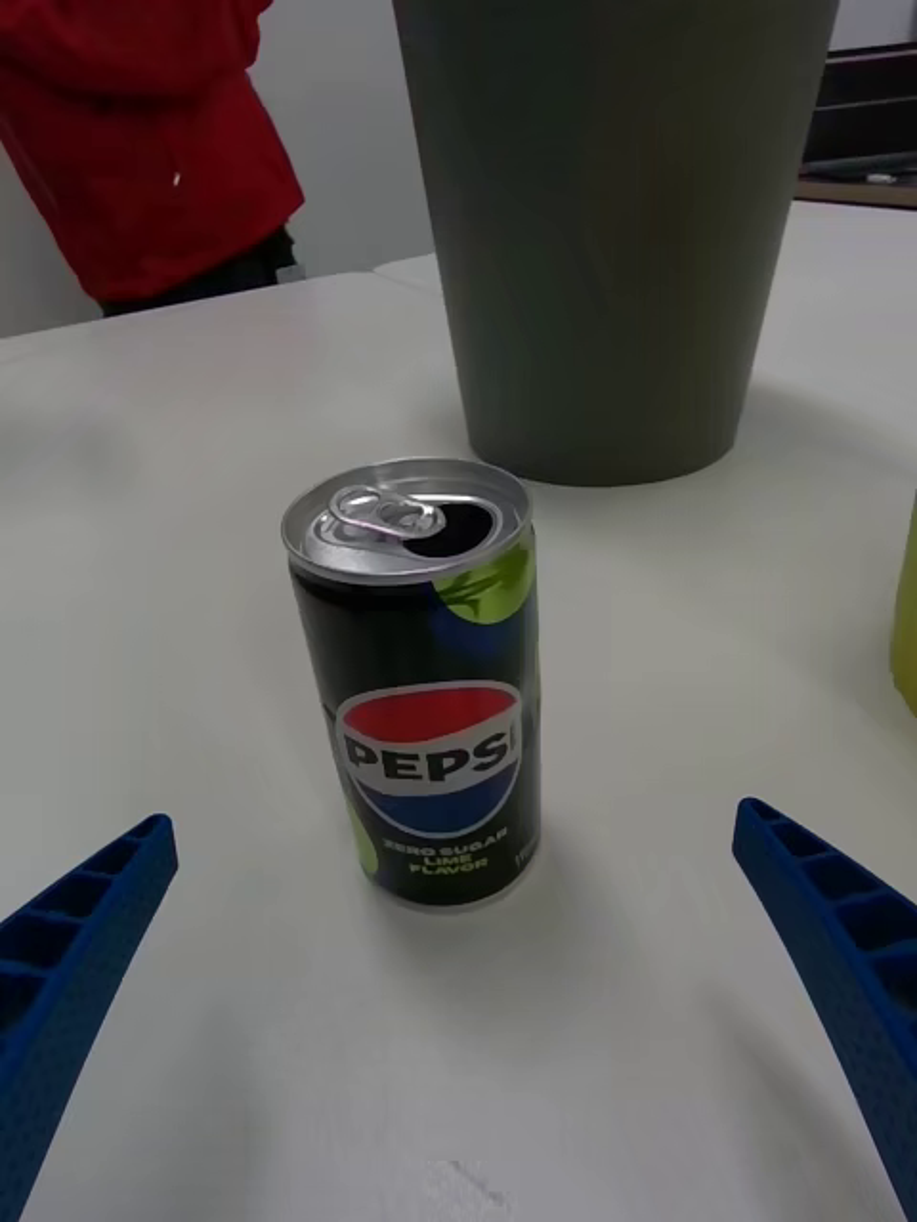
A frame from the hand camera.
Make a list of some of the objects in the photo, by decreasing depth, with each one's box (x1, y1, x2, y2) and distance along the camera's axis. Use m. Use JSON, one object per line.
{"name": "dark gray bin", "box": [395, 0, 837, 485], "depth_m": 0.297}
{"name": "yellow-green object", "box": [348, 802, 378, 876], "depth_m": 0.193}
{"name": "yellow-green object", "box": [434, 531, 535, 624], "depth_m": 0.147}
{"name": "black pepsi can", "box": [283, 458, 541, 905], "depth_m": 0.141}

